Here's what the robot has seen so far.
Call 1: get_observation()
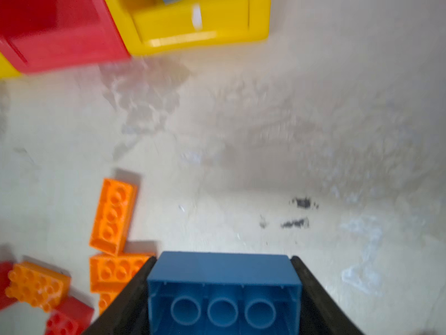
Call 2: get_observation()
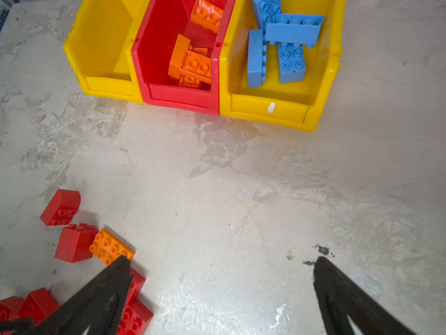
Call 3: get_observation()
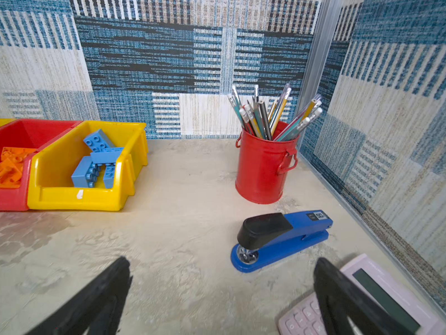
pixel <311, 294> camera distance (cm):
22.2
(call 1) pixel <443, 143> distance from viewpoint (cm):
15.0
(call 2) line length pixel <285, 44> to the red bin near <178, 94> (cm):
15.5
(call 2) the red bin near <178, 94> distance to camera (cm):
25.8
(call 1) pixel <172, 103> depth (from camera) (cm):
18.8
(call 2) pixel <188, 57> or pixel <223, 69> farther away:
pixel <188, 57>
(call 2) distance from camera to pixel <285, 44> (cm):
24.4
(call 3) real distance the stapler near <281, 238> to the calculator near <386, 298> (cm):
12.0
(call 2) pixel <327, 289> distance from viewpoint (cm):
8.5
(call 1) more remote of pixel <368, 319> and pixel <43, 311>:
pixel <43, 311>
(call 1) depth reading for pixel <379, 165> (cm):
15.7
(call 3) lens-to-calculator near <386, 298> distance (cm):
20.6
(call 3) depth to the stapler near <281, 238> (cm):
23.3
